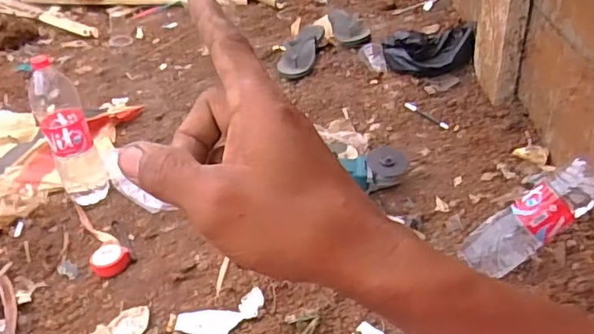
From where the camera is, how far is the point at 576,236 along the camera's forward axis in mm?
1009

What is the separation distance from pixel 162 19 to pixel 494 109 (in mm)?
1190

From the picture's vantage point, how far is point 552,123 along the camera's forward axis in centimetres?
117.2

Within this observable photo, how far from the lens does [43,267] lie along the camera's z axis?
3.612ft

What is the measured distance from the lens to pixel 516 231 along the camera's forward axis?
3.065ft

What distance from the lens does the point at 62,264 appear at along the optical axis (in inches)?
43.43

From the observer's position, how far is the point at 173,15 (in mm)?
2040

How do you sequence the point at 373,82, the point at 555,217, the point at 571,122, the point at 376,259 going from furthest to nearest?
the point at 373,82 > the point at 571,122 > the point at 555,217 > the point at 376,259

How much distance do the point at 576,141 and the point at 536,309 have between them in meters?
0.925

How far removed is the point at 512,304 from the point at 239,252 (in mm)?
123

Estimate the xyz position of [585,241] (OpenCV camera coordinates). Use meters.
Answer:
(0.510, 0.131, 0.996)

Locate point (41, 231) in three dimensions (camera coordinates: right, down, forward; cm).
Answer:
(-50.0, 12.6, 117.3)

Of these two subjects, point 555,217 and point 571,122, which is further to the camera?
point 571,122

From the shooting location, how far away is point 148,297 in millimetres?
1008

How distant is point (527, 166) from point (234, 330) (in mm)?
682

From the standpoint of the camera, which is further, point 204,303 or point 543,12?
point 543,12

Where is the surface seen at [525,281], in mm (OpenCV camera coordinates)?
(392, 197, 975)

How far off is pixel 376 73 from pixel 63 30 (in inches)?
42.60

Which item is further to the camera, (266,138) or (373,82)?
(373,82)

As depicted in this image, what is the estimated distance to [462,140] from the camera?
1280 mm

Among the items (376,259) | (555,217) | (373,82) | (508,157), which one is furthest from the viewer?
(373,82)

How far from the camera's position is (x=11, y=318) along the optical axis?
3.182 feet

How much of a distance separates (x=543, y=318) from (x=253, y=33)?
1737mm
